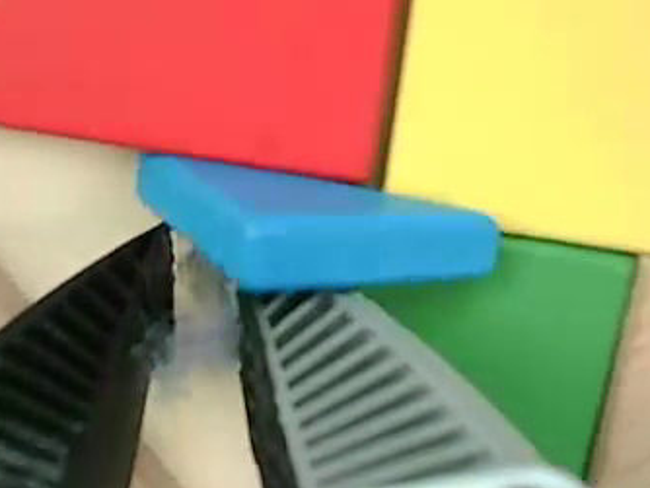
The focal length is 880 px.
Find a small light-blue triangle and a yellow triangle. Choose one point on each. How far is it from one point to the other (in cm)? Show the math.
Small light-blue triangle: pixel (277, 230), depth ≈ 10.0 cm
Yellow triangle: pixel (598, 98), depth ≈ 11.0 cm
Offset across the image ≈ 4.3 cm
Depth offset = 11.0 − 10.0 = 1.0 cm
Straight-line distance = √(offset across the image² + depth offset²) = √(4.3² + 1.0²) = 4.4 cm
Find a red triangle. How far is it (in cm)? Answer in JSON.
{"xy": [213, 16], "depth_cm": 11.5}
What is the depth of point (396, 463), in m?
0.082
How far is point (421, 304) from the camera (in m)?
0.120
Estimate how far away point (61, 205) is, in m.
0.130
